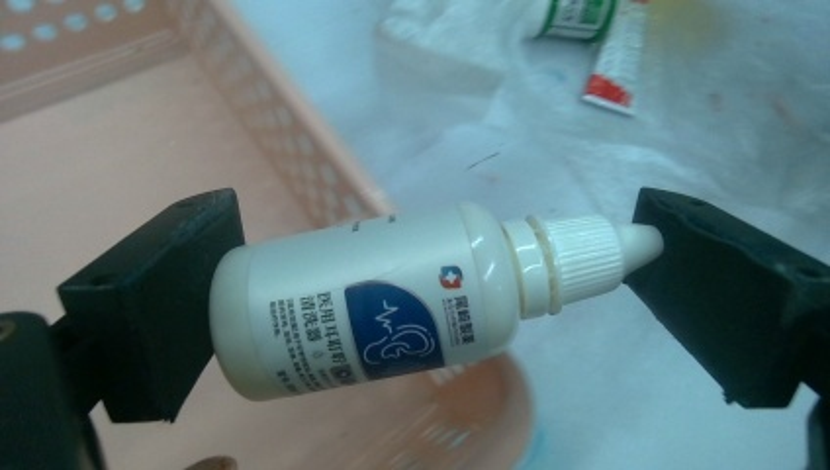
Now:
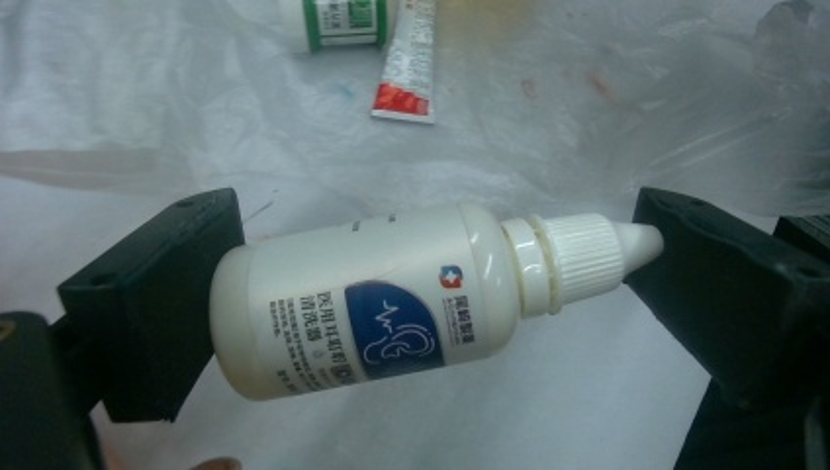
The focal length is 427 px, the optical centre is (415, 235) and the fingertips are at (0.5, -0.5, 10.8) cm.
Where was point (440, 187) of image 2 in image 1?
[637, 169]
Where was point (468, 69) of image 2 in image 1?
[665, 75]
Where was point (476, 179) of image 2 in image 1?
[668, 168]
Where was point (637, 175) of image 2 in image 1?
[811, 194]
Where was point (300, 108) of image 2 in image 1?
[524, 82]
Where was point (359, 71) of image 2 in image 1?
[572, 60]
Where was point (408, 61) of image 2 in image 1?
[619, 59]
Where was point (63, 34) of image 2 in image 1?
out of view
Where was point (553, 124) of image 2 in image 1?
[735, 135]
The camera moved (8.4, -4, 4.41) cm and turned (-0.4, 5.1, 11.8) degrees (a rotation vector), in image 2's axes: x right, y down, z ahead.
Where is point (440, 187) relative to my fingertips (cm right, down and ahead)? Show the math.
Match in image 1: (637, 169)
Lens distortion: small
With the camera's turn undone = (637, 169) rotated by (0.4, -5.1, -11.8) degrees = (574, 130)
Shift in x = 574 - 440 = 134 px
Pixels from centre = 574 - 415 = 159 px
Depth = (focal length × move right - pixels from centre × move ahead) / shift = (427 × 8.4 - 159 × 4.41) / 134 = (3586.8 - 701.19) / 134 = 2885.61 / 134 = 21.5 cm
Right of the camera = (x - centre x) × depth / focal length = (440 - 415) × 21.5 / 427 = 1.3 cm
Down from the camera = (y - centre y) × depth / focal length = (187 - 235) × 21.5 / 427 = -2.4 cm
From the fingertips = (right, down, depth) - fingertips = (1.3, -2.4, 21.5) - (0.5, -0.5, 10.8) = (0.8, -1.9, 10.7) cm
Between the fingers? no
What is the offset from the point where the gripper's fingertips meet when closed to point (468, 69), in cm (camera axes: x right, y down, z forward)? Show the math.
Match in image 1: (665, 75)
Lens distortion: small
With the camera's turn undone = (665, 75) rotated by (0.4, -5.1, -11.8) degrees = (581, 36)
Shift in x = 581 - 468 = 113 px
Pixels from centre = 581 - 415 = 166 px
Depth = (focal length × move right - pixels from centre × move ahead) / shift = (427 × 8.4 - 166 × 4.41) / 113 = (3586.8 - 732.06) / 113 = 2854.74 / 113 = 25.3 cm
Right of the camera = (x - centre x) × depth / focal length = (468 - 415) × 25.3 / 427 = 3.1 cm
Down from the camera = (y - centre y) × depth / focal length = (69 - 235) × 25.3 / 427 = -9.8 cm
From the fingertips = (right, down, depth) - fingertips = (3.1, -9.8, 25.3) - (0.5, -0.5, 10.8) = (2.6, -9.3, 14.5) cm
Between the fingers? no
